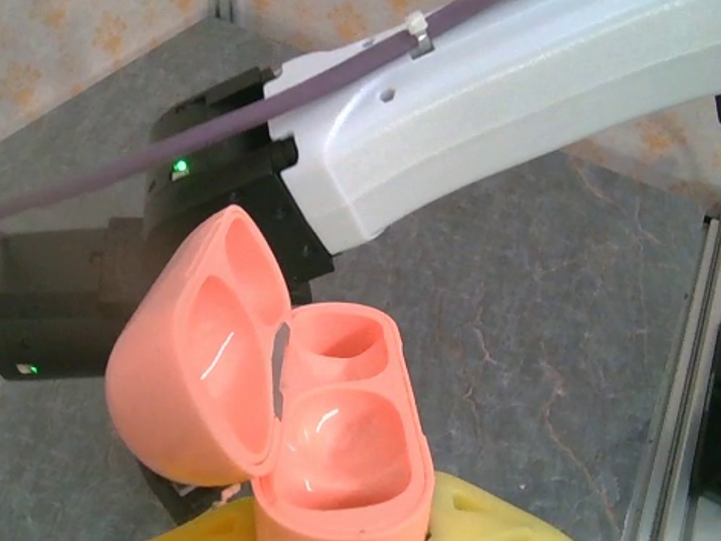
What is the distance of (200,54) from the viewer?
2.636ft

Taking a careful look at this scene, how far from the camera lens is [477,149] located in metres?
0.214

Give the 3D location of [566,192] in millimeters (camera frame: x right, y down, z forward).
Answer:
(230, -86, 694)

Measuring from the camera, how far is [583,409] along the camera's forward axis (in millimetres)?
507

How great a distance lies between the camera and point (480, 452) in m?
0.469

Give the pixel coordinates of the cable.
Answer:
(117,174)

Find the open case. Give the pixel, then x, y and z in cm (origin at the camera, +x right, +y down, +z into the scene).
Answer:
[335, 517], at (-0.3, 2.6, 6.3)

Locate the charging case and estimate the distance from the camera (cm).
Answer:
[335,463], 7.5 cm

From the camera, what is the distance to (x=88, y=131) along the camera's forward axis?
2.202 ft

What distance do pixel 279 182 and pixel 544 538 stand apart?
154mm

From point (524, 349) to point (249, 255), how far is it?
474 millimetres

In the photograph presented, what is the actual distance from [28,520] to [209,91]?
32.8cm

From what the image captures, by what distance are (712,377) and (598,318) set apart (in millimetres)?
105

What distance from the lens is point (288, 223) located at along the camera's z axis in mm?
215

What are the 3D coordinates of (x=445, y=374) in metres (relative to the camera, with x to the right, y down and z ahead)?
(0.071, 0.088, 0.513)

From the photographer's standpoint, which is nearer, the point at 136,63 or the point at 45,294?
the point at 45,294

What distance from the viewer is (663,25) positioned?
19.3 cm

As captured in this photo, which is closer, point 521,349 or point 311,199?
point 311,199

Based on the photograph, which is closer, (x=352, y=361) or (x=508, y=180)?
(x=352, y=361)

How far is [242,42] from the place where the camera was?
32.91 inches
